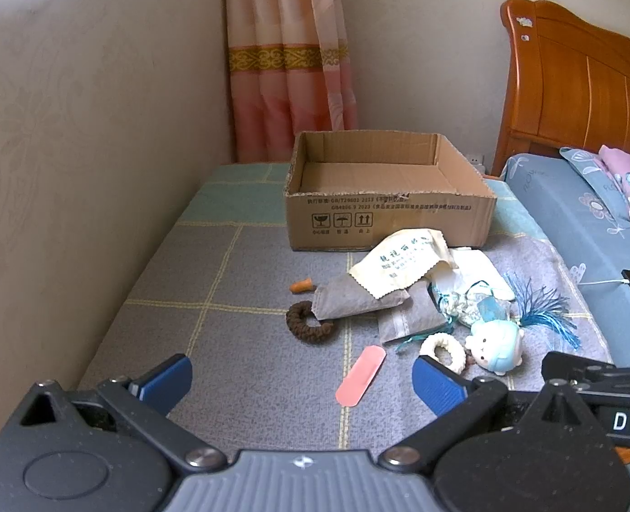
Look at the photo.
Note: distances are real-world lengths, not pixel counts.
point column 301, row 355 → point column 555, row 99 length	128.2 cm.
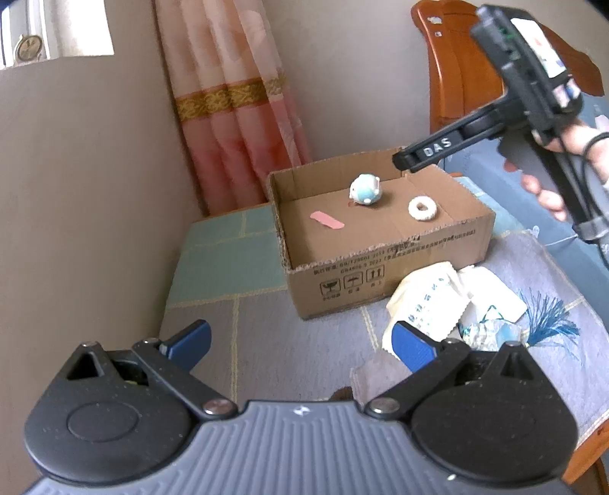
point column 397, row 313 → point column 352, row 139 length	105.5 cm.
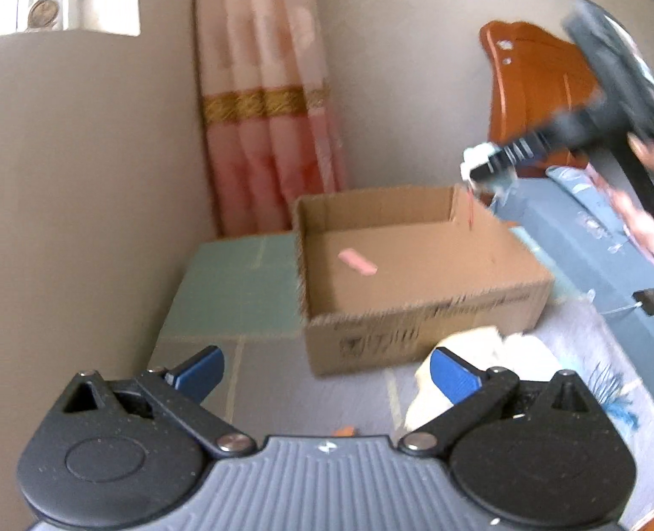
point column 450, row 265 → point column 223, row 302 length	29.3 cm.
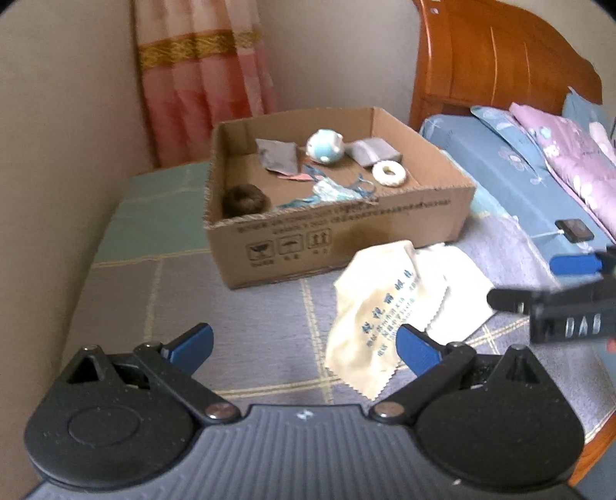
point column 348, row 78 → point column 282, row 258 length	104.1 cm.
